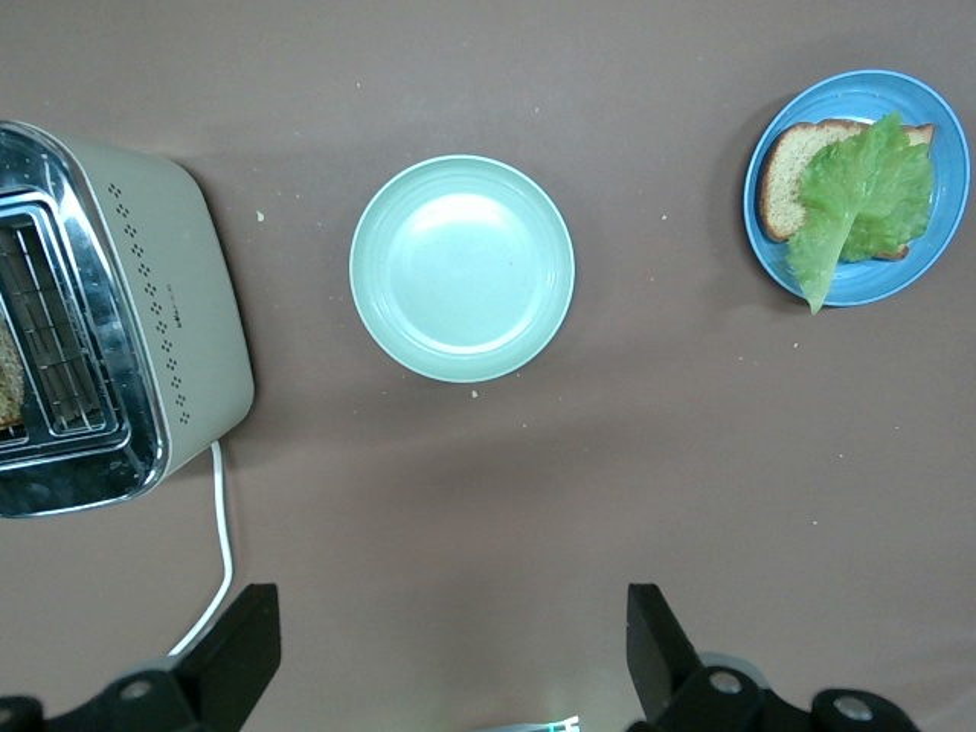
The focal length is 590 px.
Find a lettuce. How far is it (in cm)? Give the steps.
Location: (865, 186)
Edge pixels: (787, 254), (928, 149)
Apparent size = sqrt((928 - 787)**2 + (254 - 149)**2) = 176 px
True size ~ 14.4 cm
Distance from the camera = focal length * true size / apparent size = 590 * 14.4 / 176 = 48.3 cm
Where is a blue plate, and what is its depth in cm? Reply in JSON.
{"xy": [856, 95], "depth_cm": 50.9}
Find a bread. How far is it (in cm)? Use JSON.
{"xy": [795, 148], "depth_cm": 50.5}
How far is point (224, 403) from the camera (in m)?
0.492
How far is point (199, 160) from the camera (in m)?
0.517
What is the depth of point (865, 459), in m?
0.593
